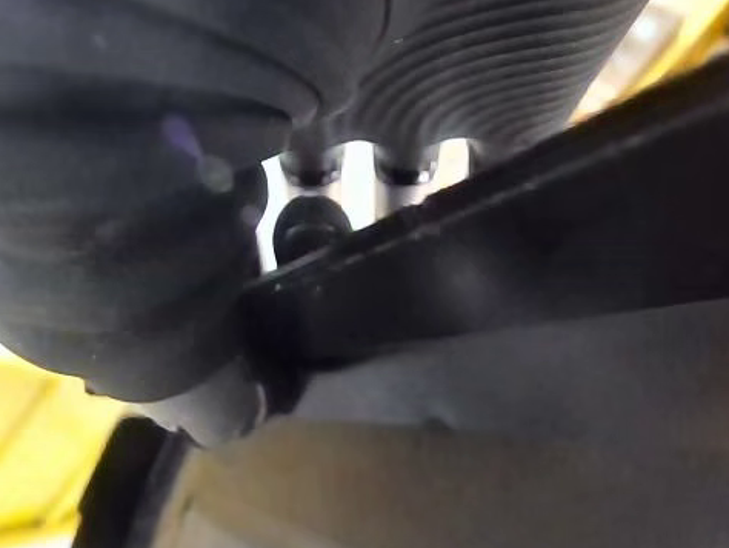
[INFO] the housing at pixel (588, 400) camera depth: 6.0 cm
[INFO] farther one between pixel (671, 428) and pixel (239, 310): pixel (239, 310)
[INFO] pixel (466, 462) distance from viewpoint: 7.1 cm
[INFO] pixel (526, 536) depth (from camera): 6.3 cm
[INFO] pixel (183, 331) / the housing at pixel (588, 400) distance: 5.5 cm
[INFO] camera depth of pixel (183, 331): 6.4 cm
